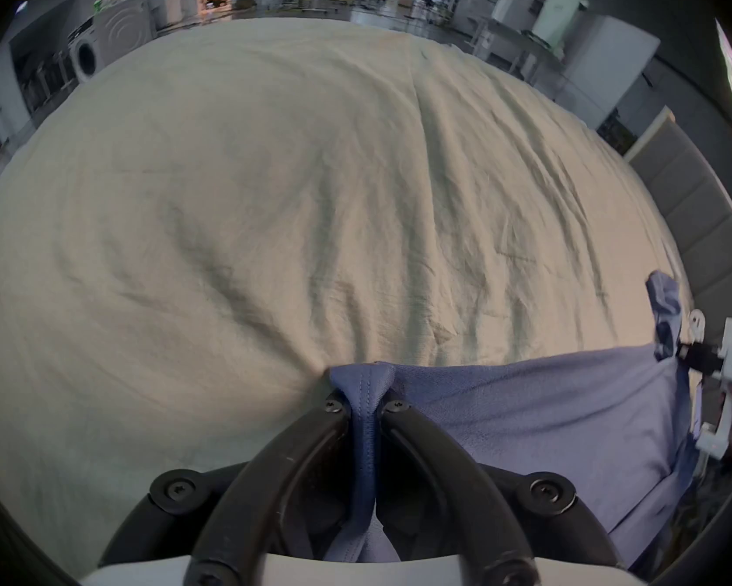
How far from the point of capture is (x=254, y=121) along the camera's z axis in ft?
0.426

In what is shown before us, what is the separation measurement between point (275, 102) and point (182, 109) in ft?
0.271

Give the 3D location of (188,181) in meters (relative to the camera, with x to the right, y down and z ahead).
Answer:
(-0.098, -0.061, 0.105)

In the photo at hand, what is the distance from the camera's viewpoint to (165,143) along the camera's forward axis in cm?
11.0

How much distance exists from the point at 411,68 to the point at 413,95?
10.4 centimetres

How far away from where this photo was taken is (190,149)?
112 mm

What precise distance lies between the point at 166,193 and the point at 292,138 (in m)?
0.084

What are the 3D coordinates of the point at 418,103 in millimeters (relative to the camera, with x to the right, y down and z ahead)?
(49, -175, 184)

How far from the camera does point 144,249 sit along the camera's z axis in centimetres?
9.0

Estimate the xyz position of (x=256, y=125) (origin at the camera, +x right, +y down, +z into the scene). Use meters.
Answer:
(-0.072, -0.109, 0.129)

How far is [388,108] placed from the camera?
6.62 inches

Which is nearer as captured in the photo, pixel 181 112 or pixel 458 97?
pixel 181 112

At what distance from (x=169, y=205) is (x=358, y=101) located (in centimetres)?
15.9

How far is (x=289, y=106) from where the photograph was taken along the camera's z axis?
0.468ft

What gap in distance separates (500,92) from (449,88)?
16.4 cm

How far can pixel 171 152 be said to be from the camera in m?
0.108

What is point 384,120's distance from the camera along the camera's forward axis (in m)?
0.162

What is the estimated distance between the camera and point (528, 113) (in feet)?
0.895

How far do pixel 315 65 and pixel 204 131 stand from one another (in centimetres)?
15.7
